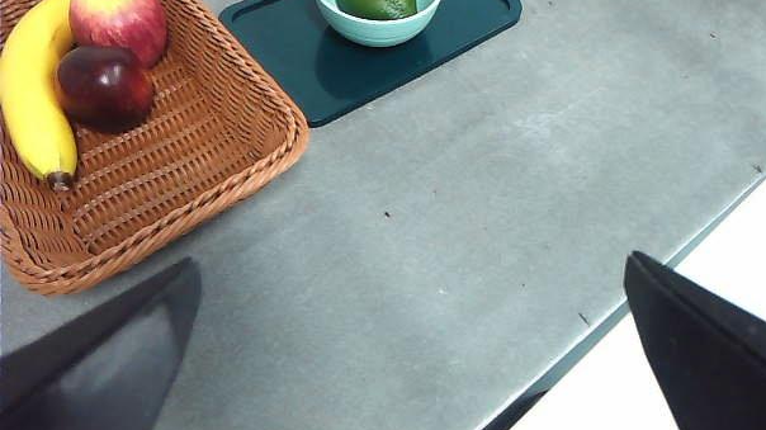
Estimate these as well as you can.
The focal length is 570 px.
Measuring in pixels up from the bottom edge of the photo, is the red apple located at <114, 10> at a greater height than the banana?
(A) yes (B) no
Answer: A
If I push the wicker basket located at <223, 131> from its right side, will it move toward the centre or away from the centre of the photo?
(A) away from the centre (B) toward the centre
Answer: A
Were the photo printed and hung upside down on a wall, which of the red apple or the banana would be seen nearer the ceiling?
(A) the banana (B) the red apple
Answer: A
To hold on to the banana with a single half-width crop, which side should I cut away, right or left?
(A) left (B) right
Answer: B
